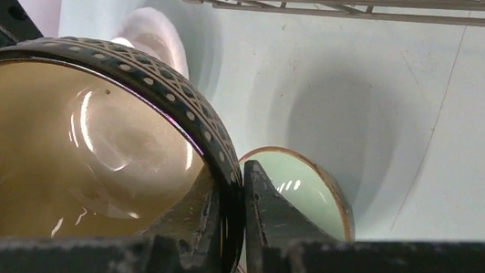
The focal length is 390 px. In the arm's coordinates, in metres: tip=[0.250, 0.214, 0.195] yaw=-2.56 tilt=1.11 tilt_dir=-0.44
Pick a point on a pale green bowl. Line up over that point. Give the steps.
Pale green bowl: pixel (304, 184)
Where the gripper would land: (426, 139)
Error right in the image ≈ -0.084 m
Error up in the image ≈ -0.038 m
Image right, in the arm's axes = (cos(yaw), sin(yaw)) = (cos(-2.56), sin(-2.56)) = (-0.836, -0.549)
Image up, in the arm's axes = (-sin(yaw), cos(yaw)) = (0.549, -0.836)
Move = error right · image right + error up · image up = -0.084 · (-0.836, -0.549) + (-0.038) · (0.549, -0.836) = (0.049, 0.078) m
New position = tip + move = (0.250, 0.214) + (0.049, 0.078) = (0.299, 0.292) m
Distance to move = √(0.049² + 0.078²) = 0.092 m
Lined up before moving (within 0.02 m)? 0.092 ≥ 0.02, so no
